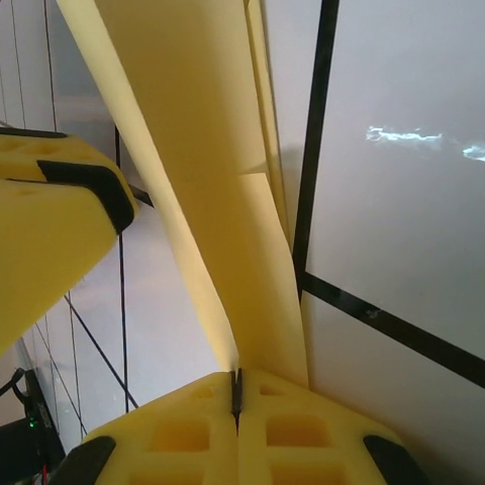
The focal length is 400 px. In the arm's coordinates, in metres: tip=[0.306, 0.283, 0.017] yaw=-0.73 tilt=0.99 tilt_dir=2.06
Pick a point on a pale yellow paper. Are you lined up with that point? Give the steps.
Pale yellow paper: pixel (170, 63)
Spot straight below the gripper: (263, 384)
Error right in the picture ≈ -0.009 m
Error up in the picture ≈ 0.073 m
Picture right, in the arm's axes = (cos(yaw), sin(yaw)) = (cos(-0.73), sin(-0.73)) = (0.745, -0.667)
Picture up, in the arm's axes = (-sin(yaw), cos(yaw)) = (0.667, 0.745)
Move = error right · picture right + error up · picture up = -0.009 · (0.745, -0.667) + 0.073 · (0.667, 0.745) = (0.042, 0.060) m
New position = tip + move = (0.306, 0.283) + (0.042, 0.060) = (0.348, 0.343) m
Distance to move = √(0.042² + 0.060²) = 0.073 m
Lined up (within 0.02 m)? 0.073 ≥ 0.02, so no
